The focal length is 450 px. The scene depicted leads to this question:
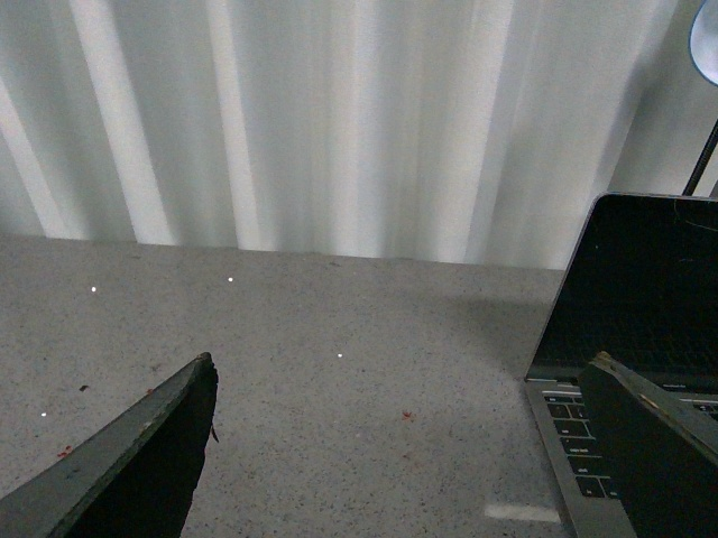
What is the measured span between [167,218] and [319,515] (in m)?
0.483

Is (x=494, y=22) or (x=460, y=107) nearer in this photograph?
(x=494, y=22)

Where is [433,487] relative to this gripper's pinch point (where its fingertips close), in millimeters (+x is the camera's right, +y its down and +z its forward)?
(50, 145, 248)

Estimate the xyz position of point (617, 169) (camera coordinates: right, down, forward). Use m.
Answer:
(0.346, -0.142, 0.593)

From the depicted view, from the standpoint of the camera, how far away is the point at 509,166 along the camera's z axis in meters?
0.595

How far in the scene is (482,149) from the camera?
21.77 inches

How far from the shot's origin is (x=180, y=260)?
2.060 ft

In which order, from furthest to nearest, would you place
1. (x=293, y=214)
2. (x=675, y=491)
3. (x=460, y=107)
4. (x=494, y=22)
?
(x=293, y=214), (x=460, y=107), (x=494, y=22), (x=675, y=491)

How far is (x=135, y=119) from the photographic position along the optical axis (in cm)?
56.8

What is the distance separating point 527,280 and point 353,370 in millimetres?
309

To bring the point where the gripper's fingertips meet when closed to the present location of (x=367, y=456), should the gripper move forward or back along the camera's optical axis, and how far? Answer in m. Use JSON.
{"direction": "forward", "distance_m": 0.269}

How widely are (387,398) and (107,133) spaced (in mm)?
502

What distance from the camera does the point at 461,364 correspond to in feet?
1.548

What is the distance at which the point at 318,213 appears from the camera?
64.0 cm

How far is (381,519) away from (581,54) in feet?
1.758

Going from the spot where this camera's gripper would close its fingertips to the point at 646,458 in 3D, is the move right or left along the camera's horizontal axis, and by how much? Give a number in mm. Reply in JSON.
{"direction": "right", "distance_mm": 44}

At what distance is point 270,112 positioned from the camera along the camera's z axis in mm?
562

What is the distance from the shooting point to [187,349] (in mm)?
474

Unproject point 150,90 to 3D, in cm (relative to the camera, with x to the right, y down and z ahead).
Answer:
(-26.1, -23.3, 55.7)

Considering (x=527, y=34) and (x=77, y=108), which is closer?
(x=527, y=34)

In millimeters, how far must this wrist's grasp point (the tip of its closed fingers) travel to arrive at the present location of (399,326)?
423

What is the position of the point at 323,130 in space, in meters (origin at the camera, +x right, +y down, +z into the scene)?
(-0.044, -0.185, 0.570)

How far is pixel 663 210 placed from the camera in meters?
0.326

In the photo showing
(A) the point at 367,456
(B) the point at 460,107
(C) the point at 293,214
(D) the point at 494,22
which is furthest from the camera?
(C) the point at 293,214

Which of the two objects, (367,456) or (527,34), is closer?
(367,456)

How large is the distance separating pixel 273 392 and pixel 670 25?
1.902 feet

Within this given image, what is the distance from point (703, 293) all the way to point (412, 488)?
0.292 metres
